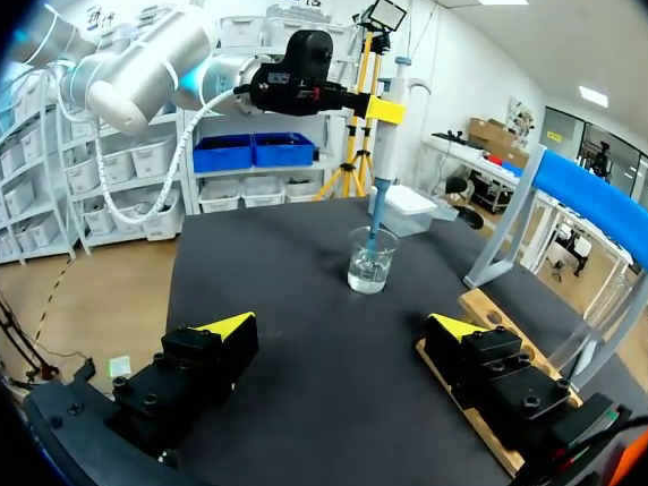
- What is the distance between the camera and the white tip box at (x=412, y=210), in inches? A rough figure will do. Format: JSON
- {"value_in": 18}
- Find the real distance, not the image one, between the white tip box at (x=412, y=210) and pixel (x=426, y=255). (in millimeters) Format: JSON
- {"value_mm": 97}
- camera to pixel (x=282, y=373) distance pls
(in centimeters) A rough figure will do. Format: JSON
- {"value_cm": 23}
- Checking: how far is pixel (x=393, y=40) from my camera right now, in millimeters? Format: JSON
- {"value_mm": 1712}
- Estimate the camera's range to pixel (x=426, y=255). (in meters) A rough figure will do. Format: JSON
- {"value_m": 0.44}
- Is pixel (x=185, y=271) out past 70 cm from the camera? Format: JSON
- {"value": false}
